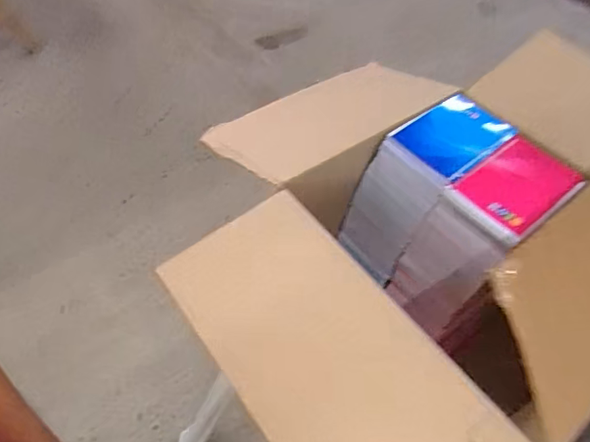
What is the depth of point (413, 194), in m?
0.549
